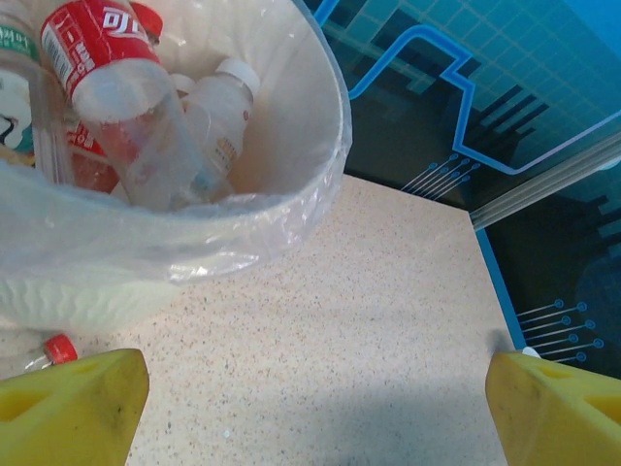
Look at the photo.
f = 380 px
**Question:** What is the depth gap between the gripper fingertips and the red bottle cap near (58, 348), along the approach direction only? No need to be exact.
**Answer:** 18 centimeters

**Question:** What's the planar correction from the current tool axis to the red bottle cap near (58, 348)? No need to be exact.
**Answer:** 23 centimeters to the left, 17 centimeters down

